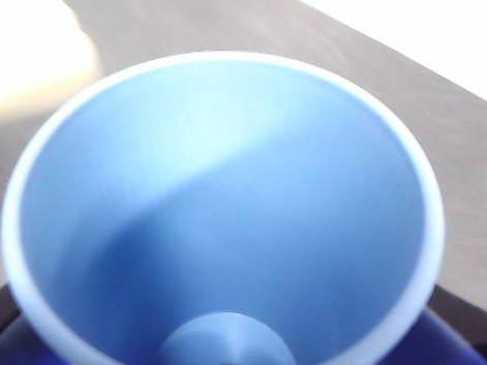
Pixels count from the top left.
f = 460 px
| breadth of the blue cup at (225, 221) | 7.2 centimeters |
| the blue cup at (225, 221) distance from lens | 13.9 centimeters |
